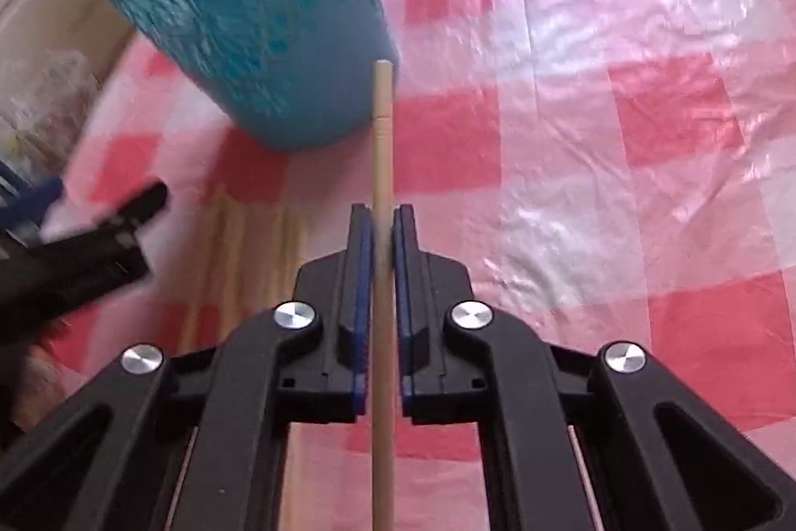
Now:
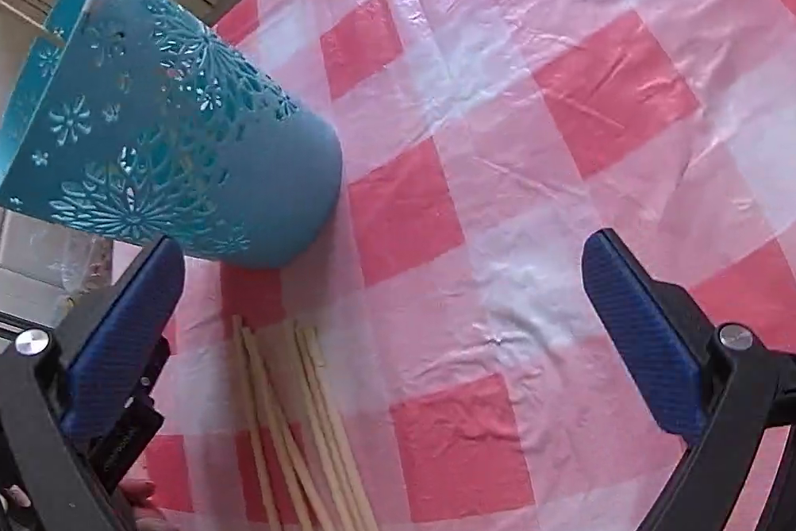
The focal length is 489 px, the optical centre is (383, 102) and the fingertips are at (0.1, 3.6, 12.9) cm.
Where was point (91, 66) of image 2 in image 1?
out of view
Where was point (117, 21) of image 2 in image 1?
out of view
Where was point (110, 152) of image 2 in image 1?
out of view
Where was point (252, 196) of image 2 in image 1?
[317, 62]
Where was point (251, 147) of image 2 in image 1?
[342, 15]
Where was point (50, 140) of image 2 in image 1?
out of view
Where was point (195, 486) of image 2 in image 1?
[94, 346]
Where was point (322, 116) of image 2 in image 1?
[392, 34]
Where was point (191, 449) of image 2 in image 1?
[111, 306]
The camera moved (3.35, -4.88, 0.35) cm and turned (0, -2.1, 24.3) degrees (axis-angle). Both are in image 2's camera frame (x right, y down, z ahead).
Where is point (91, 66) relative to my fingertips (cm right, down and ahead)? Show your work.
Match in image 1: out of view, so can't triangulate
Depth ≈ 14.5 cm
Right of the camera ≈ -10.0 cm
Down from the camera ≈ -1.2 cm
Offset = (right, down, depth) − fingertips = (-10.0, -1.2, 14.5) − (0.1, 3.6, 12.9) = (-10.1, -4.8, 1.6) cm
Between the fingers? no
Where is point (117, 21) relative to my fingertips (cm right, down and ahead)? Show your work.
Match in image 1: out of view, so can't triangulate
Depth ≈ 15.5 cm
Right of the camera ≈ -9.6 cm
Down from the camera ≈ -2.9 cm
Offset = (right, down, depth) − fingertips = (-9.6, -2.9, 15.5) − (0.1, 3.6, 12.9) = (-9.7, -6.5, 2.6) cm
Between the fingers? no
